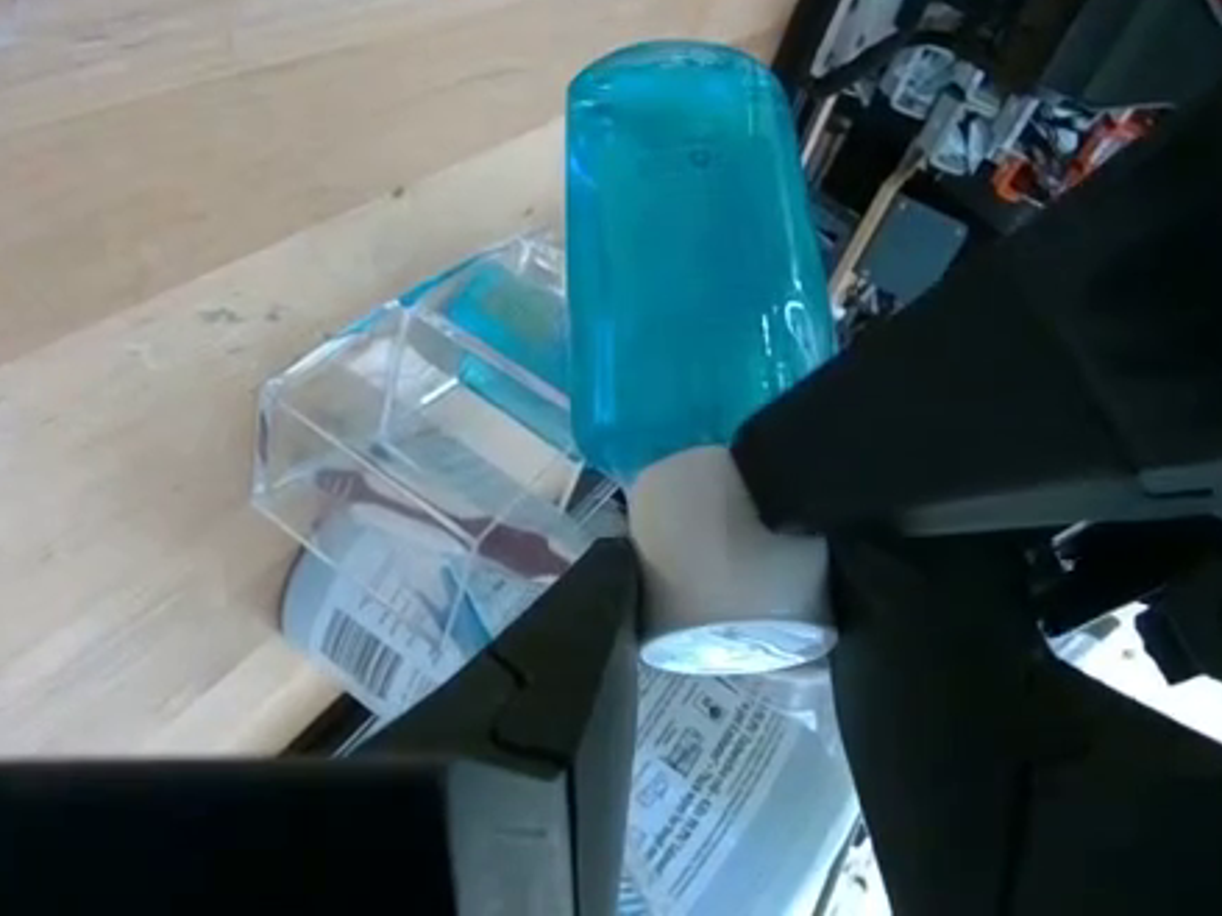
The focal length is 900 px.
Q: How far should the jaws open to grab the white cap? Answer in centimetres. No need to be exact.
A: approximately 2 cm
